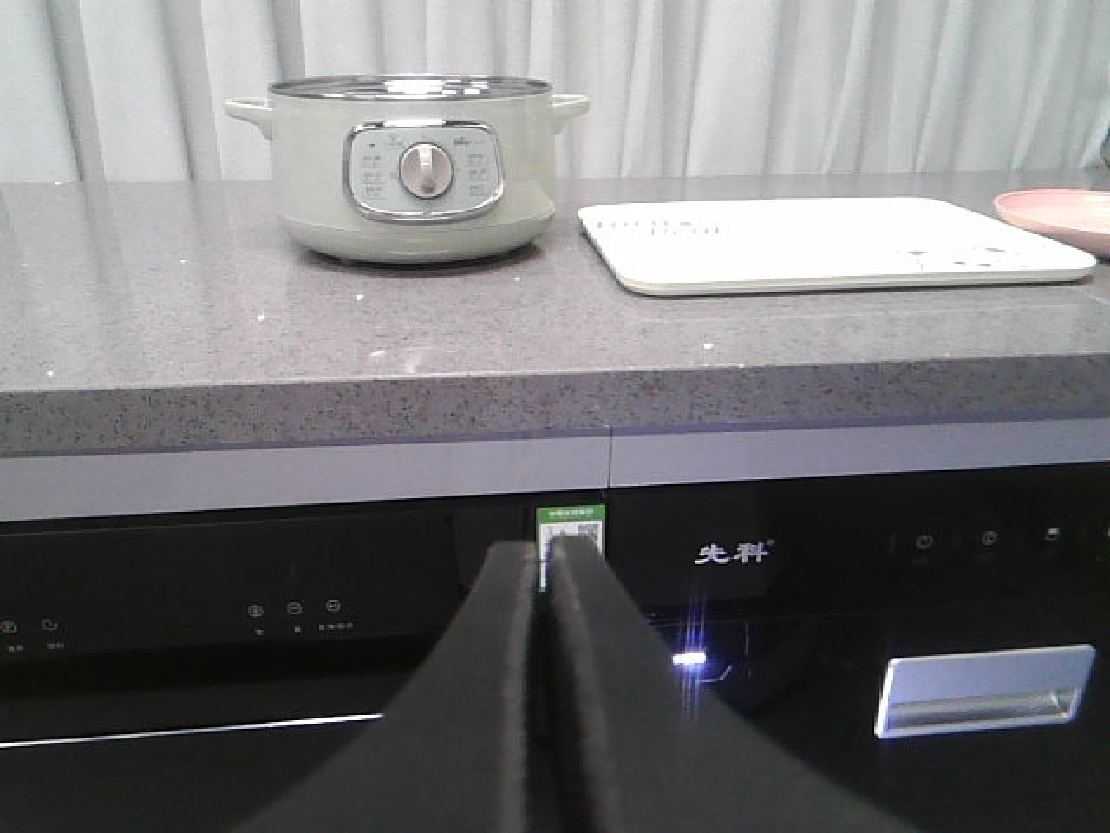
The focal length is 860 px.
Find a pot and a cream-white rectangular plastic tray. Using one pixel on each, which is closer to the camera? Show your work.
Pot: pixel (399, 169), depth ≈ 63.0 cm
Cream-white rectangular plastic tray: pixel (696, 250), depth ≈ 75.2 cm
Comparison: 63.0 < 75.2
Closer: pot
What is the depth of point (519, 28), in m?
1.03
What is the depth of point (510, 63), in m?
1.05
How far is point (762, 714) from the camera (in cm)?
64.0
